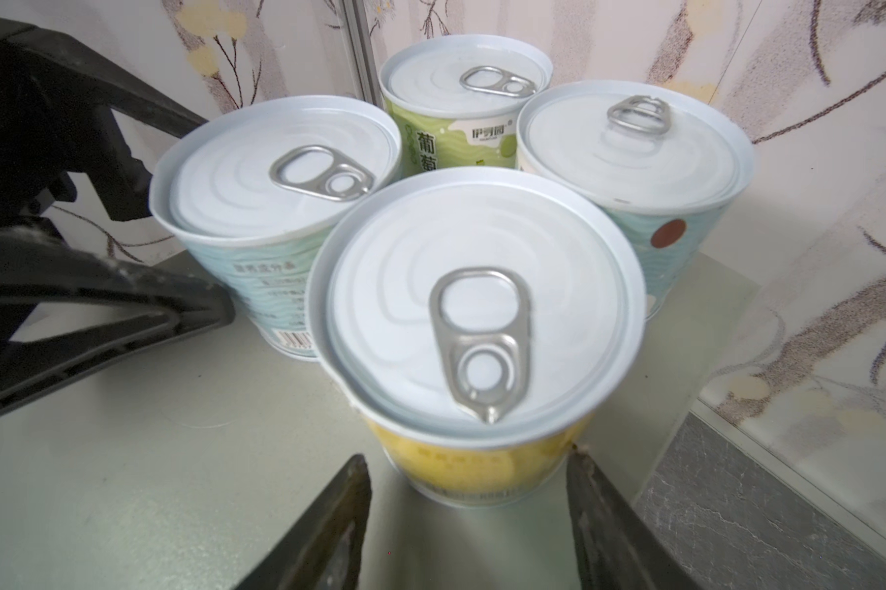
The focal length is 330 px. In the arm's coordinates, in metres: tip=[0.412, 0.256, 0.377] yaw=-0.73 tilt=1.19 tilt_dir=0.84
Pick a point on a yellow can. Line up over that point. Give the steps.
Yellow can: pixel (473, 317)
Going straight down, the gripper lands at: (463, 473)
Error right in the image ≈ 0.002 m
Error up in the image ≈ 0.018 m
Image right, in the arm's axes = (cos(yaw), sin(yaw)) = (cos(-0.73), sin(-0.73)) = (0.745, -0.667)
Image up, in the arm's axes = (-sin(yaw), cos(yaw)) = (0.667, 0.745)
Move = error right · image right + error up · image up = 0.002 · (0.745, -0.667) + 0.018 · (0.667, 0.745) = (0.013, 0.012) m
Target = tip + move = (0.412, 0.256) + (0.013, 0.012) = (0.425, 0.268) m
Distance to move = √(0.013² + 0.012²) = 0.018 m
Already lined up (within 0.02 m)? 0.018 < 0.02, so yes
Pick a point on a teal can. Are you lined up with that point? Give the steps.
Teal can: pixel (631, 168)
Going straight down, the gripper lands at: (463, 473)
Error right in the image ≈ 0.053 m
Error up in the image ≈ 0.070 m
Image right, in the arm's axes = (cos(yaw), sin(yaw)) = (cos(-0.73), sin(-0.73)) = (0.745, -0.667)
Image up, in the arm's axes = (-sin(yaw), cos(yaw)) = (0.667, 0.745)
Move = error right · image right + error up · image up = 0.053 · (0.745, -0.667) + 0.070 · (0.667, 0.745) = (0.086, 0.017) m
Target = tip + move = (0.412, 0.256) + (0.086, 0.017) = (0.498, 0.273) m
Distance to move = √(0.086² + 0.017²) = 0.088 m
Lined up (within 0.02 m)? 0.088 ≥ 0.02, so no
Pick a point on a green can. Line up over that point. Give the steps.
Green can: pixel (462, 102)
Going straight down, the gripper lands at: (463, 473)
Error right in the image ≈ -0.001 m
Error up in the image ≈ 0.118 m
Image right, in the arm's axes = (cos(yaw), sin(yaw)) = (cos(-0.73), sin(-0.73)) = (0.745, -0.667)
Image up, in the arm's axes = (-sin(yaw), cos(yaw)) = (0.667, 0.745)
Move = error right · image right + error up · image up = -0.001 · (0.745, -0.667) + 0.118 · (0.667, 0.745) = (0.078, 0.089) m
Target = tip + move = (0.412, 0.256) + (0.078, 0.089) = (0.490, 0.345) m
Distance to move = √(0.078² + 0.089²) = 0.118 m
Already lined up (within 0.02 m)? 0.118 ≥ 0.02, so no
